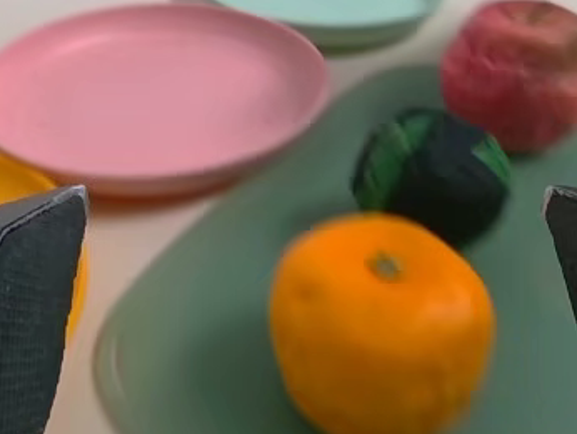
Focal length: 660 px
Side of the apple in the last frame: right.
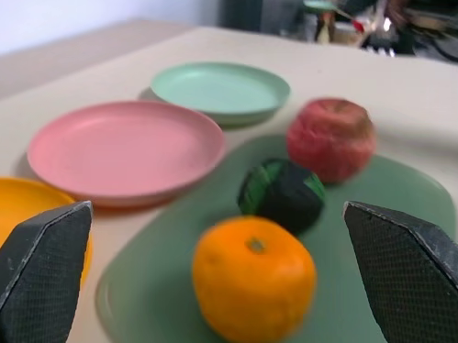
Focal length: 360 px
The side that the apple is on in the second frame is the right.
